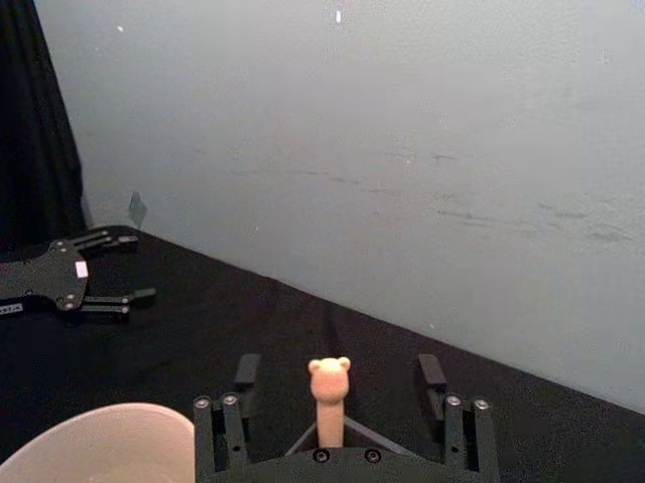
- Please report the distance between the lens and the surface at (x=425, y=226). Measure in centimetres. Return JSON.
- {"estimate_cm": 45.4}
- What depth would a depth sensor at the camera report for the knob at pixel (x=330, y=378)? Measure in centimetres. Return JSON.
- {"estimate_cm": 19.2}
- What depth would a depth sensor at the camera report for the surface at (x=468, y=37)? Measure in centimetres. Return JSON.
- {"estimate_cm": 36.7}
- What's the additional depth of the surface at (x=291, y=261) compared with the surface at (x=311, y=354)? Measure in centimetres. Return JSON.
- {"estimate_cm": 14.0}
- For this image, determine the depth of the surface at (x=312, y=138). Measure in centimetres. Return JSON.
- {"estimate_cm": 50.5}
- From where this photo was taken, how far away is the surface at (x=447, y=83)? Measure in centimetres. Return JSON.
- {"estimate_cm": 39.1}
